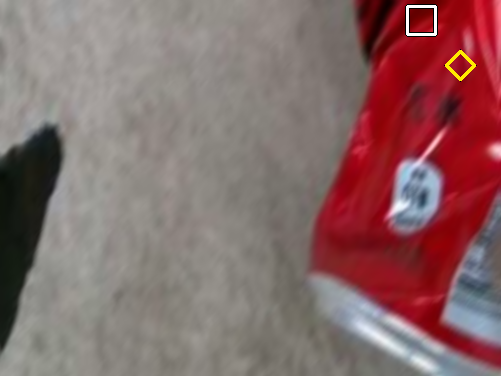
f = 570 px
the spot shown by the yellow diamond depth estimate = 4.5 inches.
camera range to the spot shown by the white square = 4.6 inches.
